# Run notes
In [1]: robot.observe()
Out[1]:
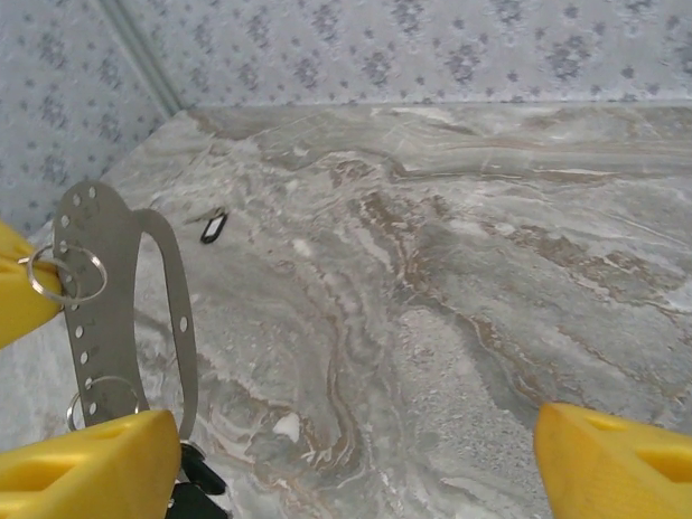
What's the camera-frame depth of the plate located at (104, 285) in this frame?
16.0 centimetres.
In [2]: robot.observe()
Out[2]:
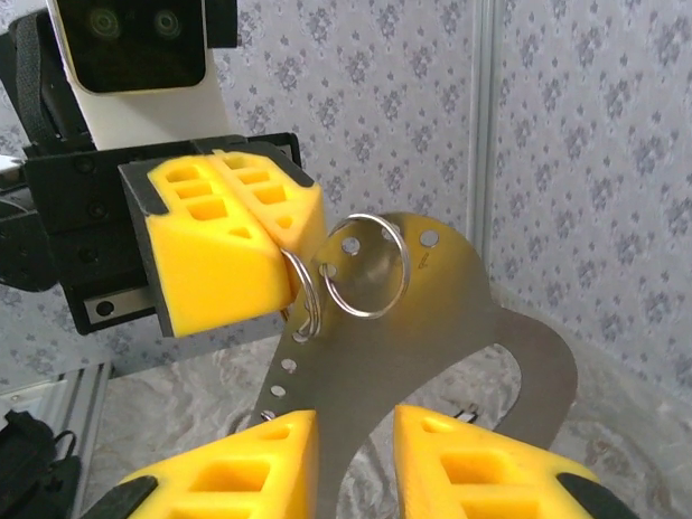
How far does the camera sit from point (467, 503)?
5.7 centimetres.
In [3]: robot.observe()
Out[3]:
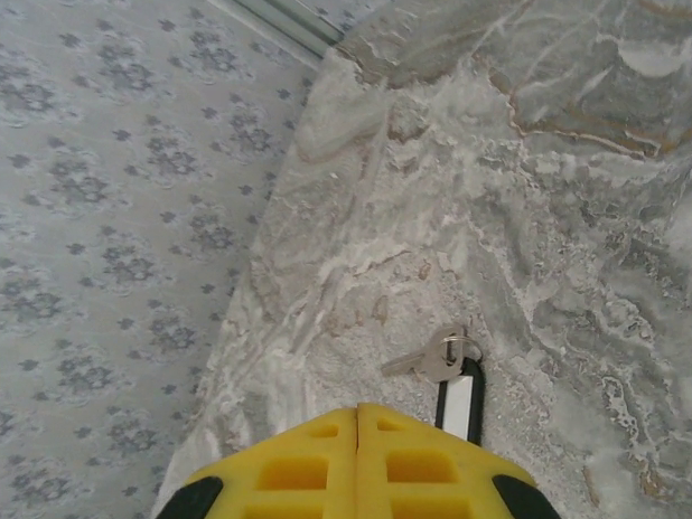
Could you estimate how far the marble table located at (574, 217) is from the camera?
15.8 centimetres.
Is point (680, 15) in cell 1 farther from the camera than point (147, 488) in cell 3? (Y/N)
N.
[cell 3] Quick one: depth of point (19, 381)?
40.6 centimetres.
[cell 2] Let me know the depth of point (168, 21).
14.2 centimetres.
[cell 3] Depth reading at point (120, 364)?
44.6 centimetres.
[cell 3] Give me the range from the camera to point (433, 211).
22.4 centimetres.
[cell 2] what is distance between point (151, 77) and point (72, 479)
55.8 centimetres.
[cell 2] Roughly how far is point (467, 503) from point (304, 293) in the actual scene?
6.2 centimetres.
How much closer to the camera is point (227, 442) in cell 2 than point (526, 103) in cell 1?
42.0 centimetres.
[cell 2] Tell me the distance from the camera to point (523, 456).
6.7 centimetres.
